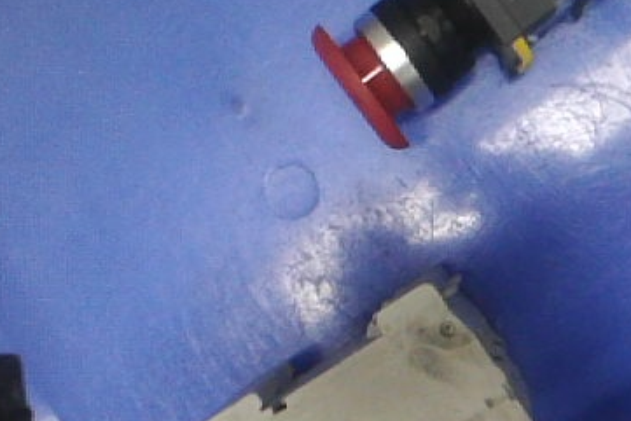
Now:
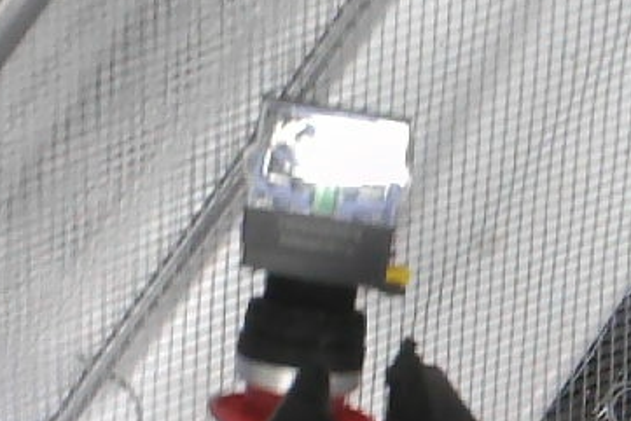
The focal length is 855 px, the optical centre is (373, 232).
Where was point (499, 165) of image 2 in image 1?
out of view
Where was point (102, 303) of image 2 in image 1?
out of view
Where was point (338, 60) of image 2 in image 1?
out of view
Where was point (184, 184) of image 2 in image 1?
out of view
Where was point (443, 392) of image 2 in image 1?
on the gripper
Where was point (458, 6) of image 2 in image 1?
out of view
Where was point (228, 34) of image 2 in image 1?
out of view
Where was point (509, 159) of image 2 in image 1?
out of view
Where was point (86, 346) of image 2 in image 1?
out of view
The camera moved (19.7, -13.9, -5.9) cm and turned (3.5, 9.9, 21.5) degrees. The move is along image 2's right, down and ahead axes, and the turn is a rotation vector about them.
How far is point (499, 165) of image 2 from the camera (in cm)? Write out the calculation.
Same point in image 1: out of view, so can't triangulate
Depth ~ 29.9 cm
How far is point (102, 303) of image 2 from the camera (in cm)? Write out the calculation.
Same point in image 1: out of view, so can't triangulate
Depth ~ 29.8 cm
